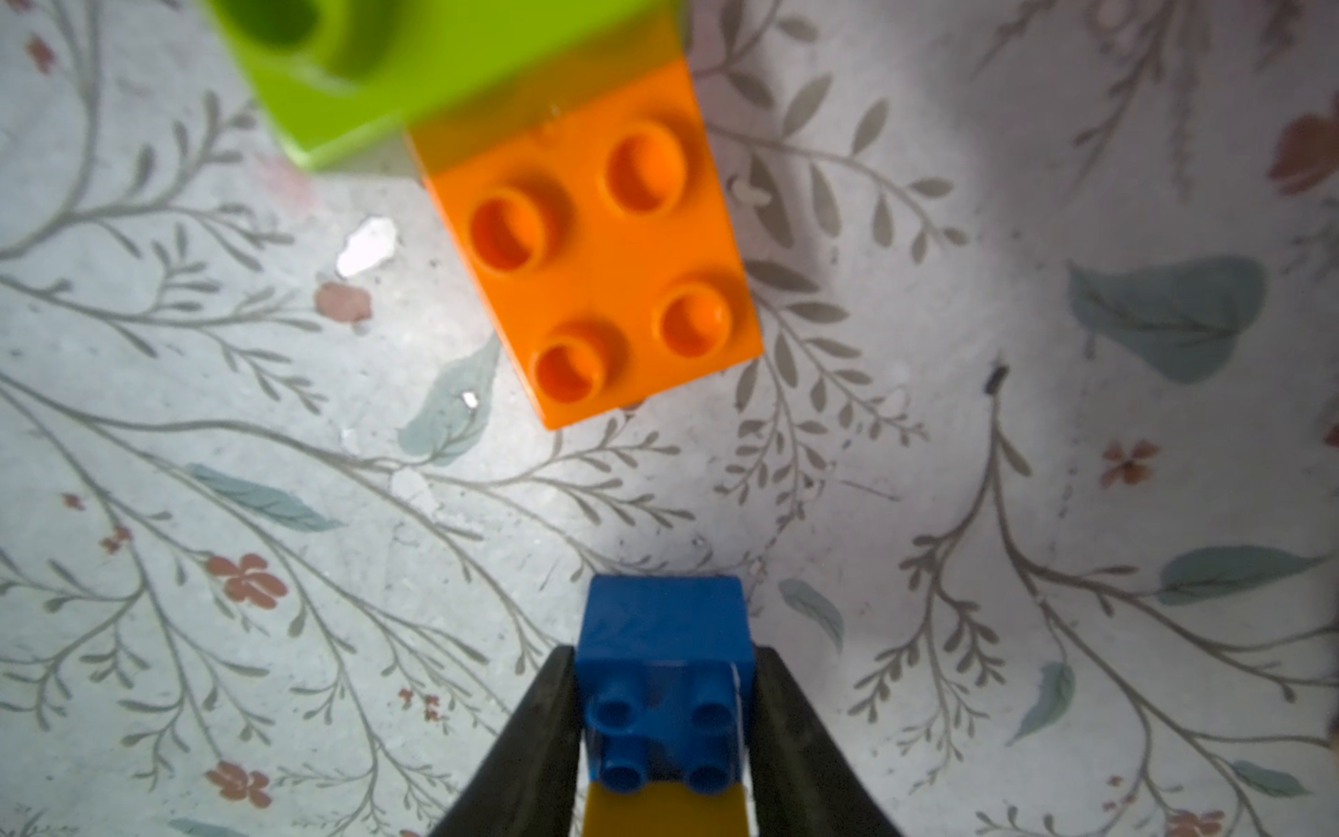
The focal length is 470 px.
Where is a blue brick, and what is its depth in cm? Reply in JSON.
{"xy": [667, 646], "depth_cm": 8.2}
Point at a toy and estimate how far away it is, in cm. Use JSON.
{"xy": [588, 219], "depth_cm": 5.4}
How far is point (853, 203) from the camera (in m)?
0.071
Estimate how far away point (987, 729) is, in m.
0.117
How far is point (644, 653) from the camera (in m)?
0.081
